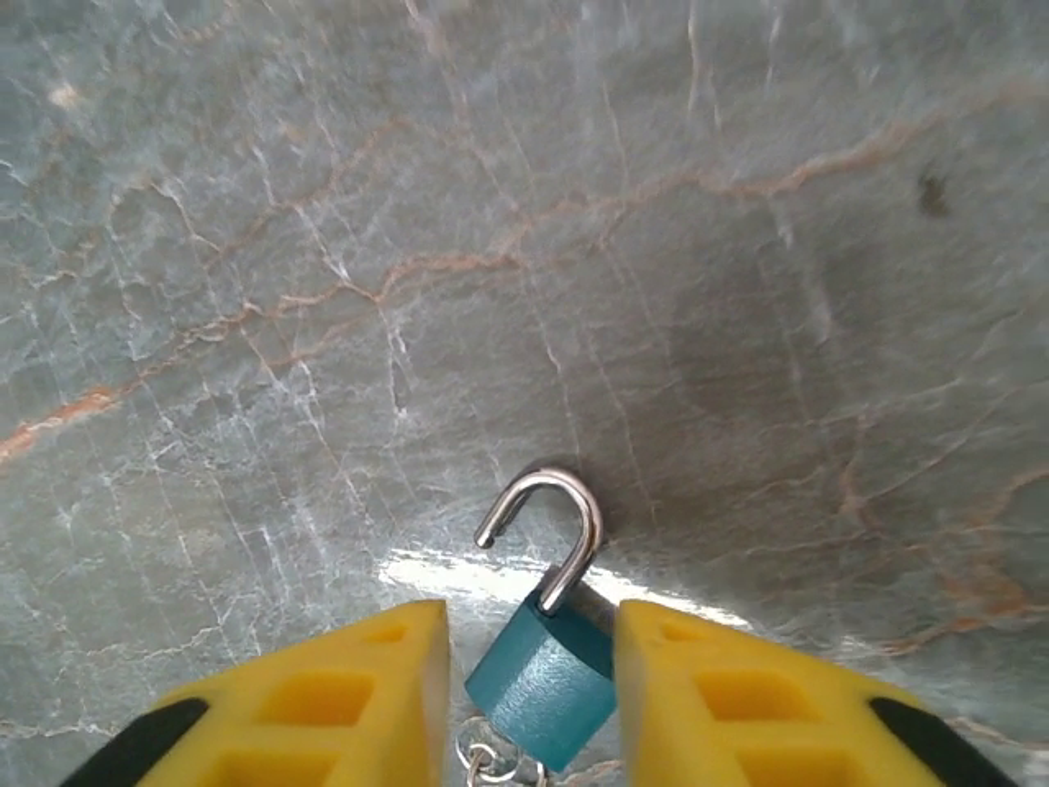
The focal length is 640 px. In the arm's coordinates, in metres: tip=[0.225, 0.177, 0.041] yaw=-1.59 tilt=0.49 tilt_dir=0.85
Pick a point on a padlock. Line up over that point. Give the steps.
Padlock: pixel (544, 697)
Where the gripper would land: (586, 561)
Offset right in the image ≈ -0.005 m
Offset up in the image ≈ -0.022 m
Image right, in the arm's axes = (cos(yaw), sin(yaw)) = (cos(-1.59), sin(-1.59)) = (-0.019, -1.000)
Image up, in the arm's axes = (-sin(yaw), cos(yaw)) = (1.000, -0.019)
Move = offset right × image right + offset up × image up = -0.005 × (-0.019, -1.000) + (-0.022) × (1.000, -0.019) = (-0.022, 0.005) m
Target = tip + move = (0.225, 0.177) + (-0.022, 0.005) = (0.203, 0.182) m
Length of the move = √((-0.022)² + 0.005²) = 0.023 m
Lined up before moving (within 0.02 m)? 0.023 ≥ 0.02, so no
